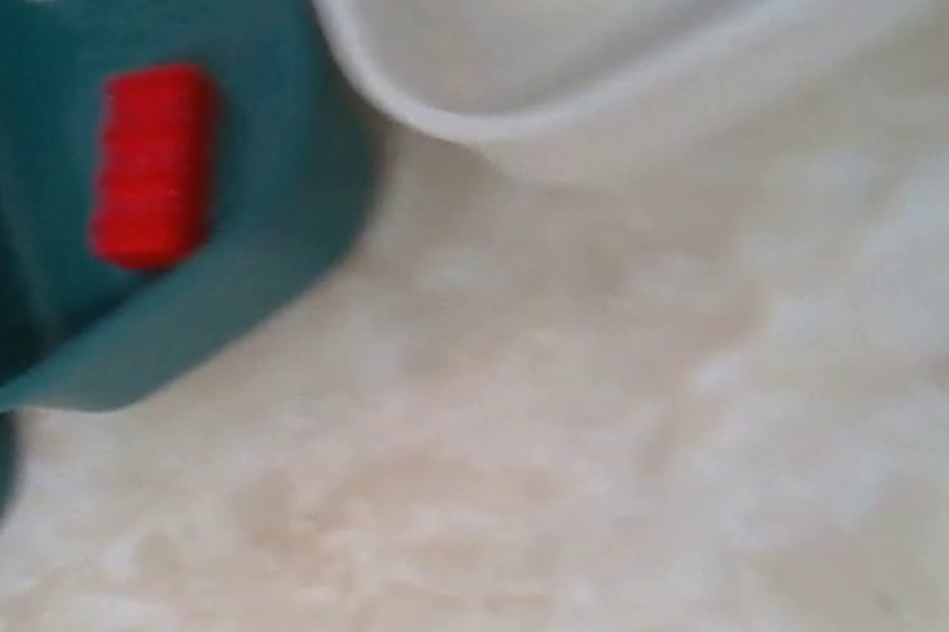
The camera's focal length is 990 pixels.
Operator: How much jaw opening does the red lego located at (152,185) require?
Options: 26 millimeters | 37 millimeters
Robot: 37 millimeters
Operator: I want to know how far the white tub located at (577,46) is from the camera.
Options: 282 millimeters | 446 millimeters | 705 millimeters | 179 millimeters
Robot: 282 millimeters
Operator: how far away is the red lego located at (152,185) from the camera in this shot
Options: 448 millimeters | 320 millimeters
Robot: 320 millimeters
